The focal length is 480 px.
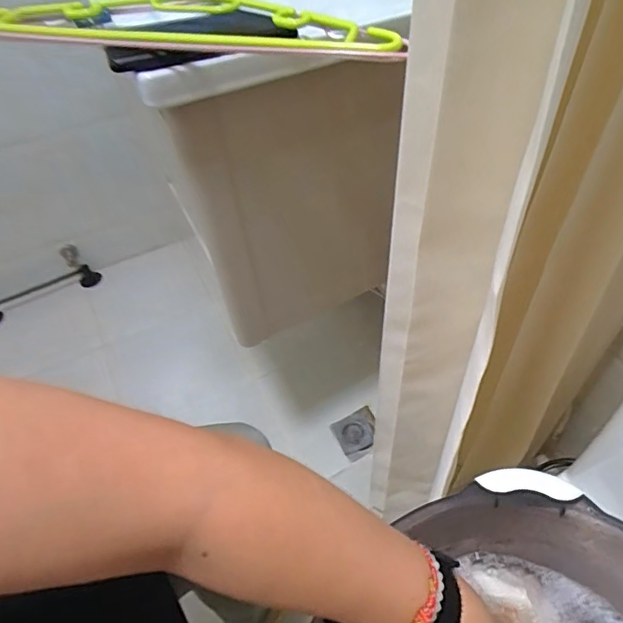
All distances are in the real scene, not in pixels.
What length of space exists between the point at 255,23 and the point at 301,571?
0.452 meters

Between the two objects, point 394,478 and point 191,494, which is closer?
point 191,494

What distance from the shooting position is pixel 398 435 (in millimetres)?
545

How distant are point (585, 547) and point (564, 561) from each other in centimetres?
3.9

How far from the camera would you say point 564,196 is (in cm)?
41.4

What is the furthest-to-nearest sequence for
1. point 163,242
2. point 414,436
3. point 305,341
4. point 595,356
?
point 163,242
point 305,341
point 595,356
point 414,436

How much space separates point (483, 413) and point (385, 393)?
0.650 ft

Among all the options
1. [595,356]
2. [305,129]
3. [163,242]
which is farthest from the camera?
[163,242]

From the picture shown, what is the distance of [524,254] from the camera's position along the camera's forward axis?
0.468 metres

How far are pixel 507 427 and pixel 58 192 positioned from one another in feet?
4.207

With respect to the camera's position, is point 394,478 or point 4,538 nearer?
point 4,538

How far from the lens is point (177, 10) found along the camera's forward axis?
1.404 feet

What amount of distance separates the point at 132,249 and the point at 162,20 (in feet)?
3.688

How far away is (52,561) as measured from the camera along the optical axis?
0.211 metres

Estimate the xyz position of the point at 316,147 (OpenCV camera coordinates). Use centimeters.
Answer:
(0.6, -18.1, 51.9)

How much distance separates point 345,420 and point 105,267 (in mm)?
892

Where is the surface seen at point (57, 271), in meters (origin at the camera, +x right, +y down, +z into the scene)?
(-0.702, -0.114, 1.373)

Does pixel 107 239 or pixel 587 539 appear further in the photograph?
pixel 107 239

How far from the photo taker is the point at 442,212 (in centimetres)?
30.0

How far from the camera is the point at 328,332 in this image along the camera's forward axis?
115.2 centimetres

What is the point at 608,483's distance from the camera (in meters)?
0.576

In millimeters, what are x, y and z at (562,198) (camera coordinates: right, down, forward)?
(227, -103, 415)

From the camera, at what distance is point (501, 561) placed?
0.484m
